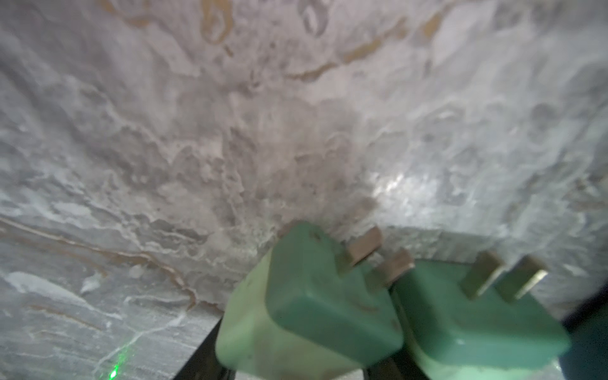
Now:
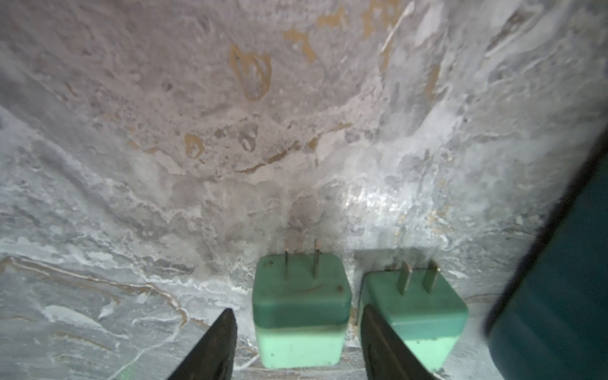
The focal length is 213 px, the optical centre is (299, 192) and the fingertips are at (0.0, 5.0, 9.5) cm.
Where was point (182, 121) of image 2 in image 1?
out of view
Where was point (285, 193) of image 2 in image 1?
[361, 123]
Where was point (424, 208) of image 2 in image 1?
[573, 167]
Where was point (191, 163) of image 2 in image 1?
[209, 53]
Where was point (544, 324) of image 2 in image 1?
out of view
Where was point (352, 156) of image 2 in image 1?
[493, 60]
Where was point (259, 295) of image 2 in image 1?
[307, 281]
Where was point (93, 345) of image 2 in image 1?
[78, 323]
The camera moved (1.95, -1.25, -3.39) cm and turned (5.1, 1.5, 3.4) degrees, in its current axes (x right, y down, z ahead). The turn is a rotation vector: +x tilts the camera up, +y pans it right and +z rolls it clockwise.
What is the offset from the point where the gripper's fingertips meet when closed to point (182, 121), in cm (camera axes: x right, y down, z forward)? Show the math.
In image 1: out of view, so can't triangulate
Estimated depth ≈ 7.6 cm
Right of the camera = (x − centre x) × depth ÷ focal length = (182 − 299) × 7.6 ÷ 213 = -4.2 cm
Down from the camera = (y − centre y) × depth ÷ focal length = (121 − 192) × 7.6 ÷ 213 = -2.5 cm
Offset = (right, down, depth) − fingertips = (-4.2, -2.5, 7.6) − (0.0, 5.0, 9.5) = (-4.2, -7.5, -1.9) cm
If I closed now, would that point be between the fingertips? no
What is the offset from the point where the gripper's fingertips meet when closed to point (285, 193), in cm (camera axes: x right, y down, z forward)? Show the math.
In image 1: (361, 123)
Lens distortion: small
Without the rotation = (361, 123) rotated by (-5.1, -1.5, -3.4) degrees = (350, 141)
Parallax in x = 350 − 285 = 65 px
Pixels from centre = 350 − 299 = 51 px
Depth = (focal length × move right − pixels from centre × move ahead) ÷ parallax = (213 × 1.95 − 51 × (-3.39)) ÷ 65 = (415.35 − (-172.89)) ÷ 65 = 588.24 ÷ 65 = 9.0 cm
Right of the camera = (x − centre x) × depth ÷ focal length = (285 − 299) × 9.0 ÷ 213 = -0.6 cm
Down from the camera = (y − centre y) × depth ÷ focal length = (193 − 192) × 9.0 ÷ 213 = 0.0 cm
Offset = (right, down, depth) − fingertips = (-0.6, 0.0, 9.0) − (0.0, 5.0, 9.5) = (-0.6, -5.0, -0.5) cm
If I closed now, would that point be between the fingertips? no
